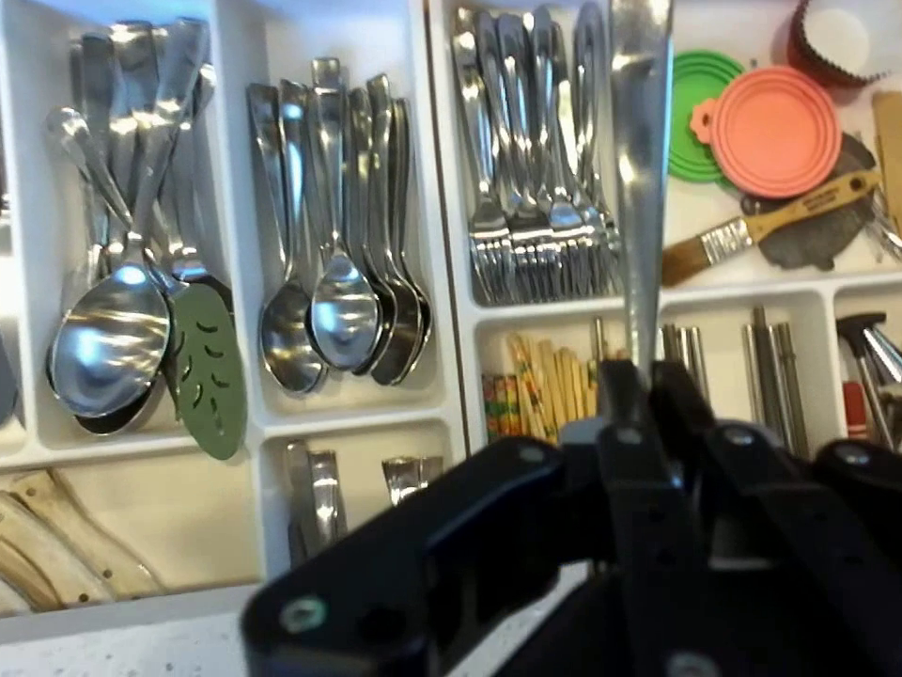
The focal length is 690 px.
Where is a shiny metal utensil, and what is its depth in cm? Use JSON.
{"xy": [297, 368], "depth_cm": 41.8}
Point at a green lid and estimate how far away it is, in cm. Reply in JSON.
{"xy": [706, 69], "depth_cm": 47.9}
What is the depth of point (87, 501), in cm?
42.3
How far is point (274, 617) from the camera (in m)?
0.084
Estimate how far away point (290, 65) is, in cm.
45.6
